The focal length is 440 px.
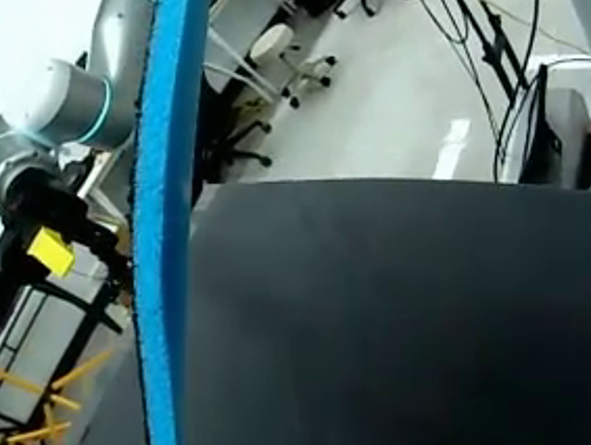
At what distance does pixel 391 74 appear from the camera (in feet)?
7.752

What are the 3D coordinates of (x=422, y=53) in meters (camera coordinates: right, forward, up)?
(0.750, 2.278, 0.945)

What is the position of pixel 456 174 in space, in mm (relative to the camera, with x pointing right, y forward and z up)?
(658, 1708, 212)

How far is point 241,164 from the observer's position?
293.2 centimetres

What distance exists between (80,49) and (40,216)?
10.111 ft

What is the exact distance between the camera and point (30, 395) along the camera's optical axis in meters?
2.721

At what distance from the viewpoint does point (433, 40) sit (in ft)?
7.442

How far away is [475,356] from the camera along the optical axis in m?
0.422

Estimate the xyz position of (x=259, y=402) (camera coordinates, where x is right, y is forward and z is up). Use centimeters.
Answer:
(-4.3, 57.3, -24.6)

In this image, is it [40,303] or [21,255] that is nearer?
[21,255]

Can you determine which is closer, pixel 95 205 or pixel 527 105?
pixel 527 105

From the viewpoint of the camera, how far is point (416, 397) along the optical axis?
1.434 feet

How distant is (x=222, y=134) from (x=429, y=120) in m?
1.415

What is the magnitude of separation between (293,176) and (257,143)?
612mm

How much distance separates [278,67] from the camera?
3370 millimetres

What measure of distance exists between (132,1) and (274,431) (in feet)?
2.140

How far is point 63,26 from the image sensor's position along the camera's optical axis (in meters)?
2.750

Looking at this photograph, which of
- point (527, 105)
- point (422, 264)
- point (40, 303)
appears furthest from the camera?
point (40, 303)

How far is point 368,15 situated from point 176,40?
10.758 feet

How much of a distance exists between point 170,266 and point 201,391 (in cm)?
66.5

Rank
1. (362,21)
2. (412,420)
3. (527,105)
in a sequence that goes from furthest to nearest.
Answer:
(362,21) → (527,105) → (412,420)

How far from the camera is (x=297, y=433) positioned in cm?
50.3

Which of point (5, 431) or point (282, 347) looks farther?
point (5, 431)
